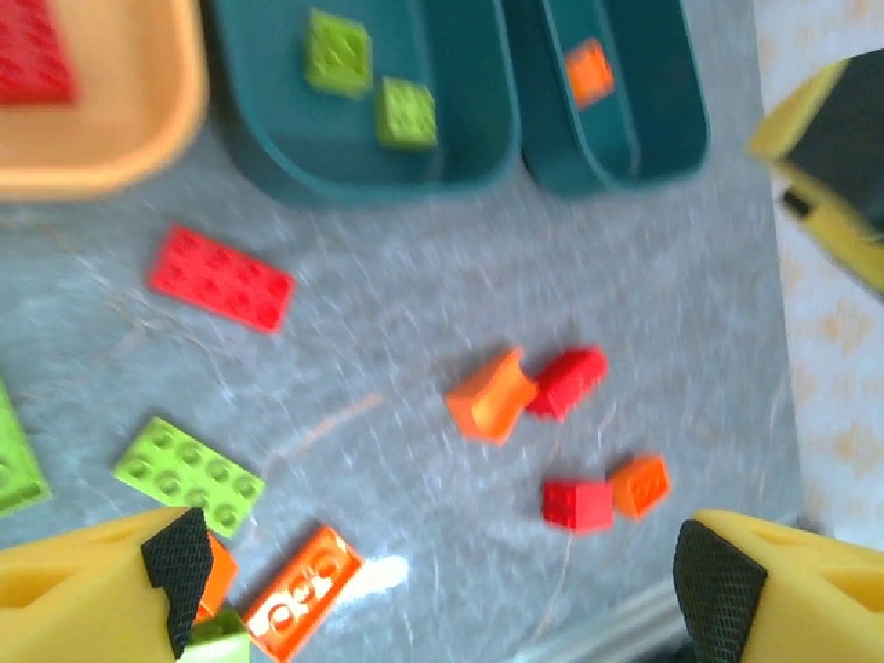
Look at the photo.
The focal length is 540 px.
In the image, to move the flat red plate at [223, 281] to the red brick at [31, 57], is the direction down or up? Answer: up
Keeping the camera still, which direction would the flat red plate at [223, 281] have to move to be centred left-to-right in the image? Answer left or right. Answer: right
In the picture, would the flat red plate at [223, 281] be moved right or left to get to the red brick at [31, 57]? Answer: left
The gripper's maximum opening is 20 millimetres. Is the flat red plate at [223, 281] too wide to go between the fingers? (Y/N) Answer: Y
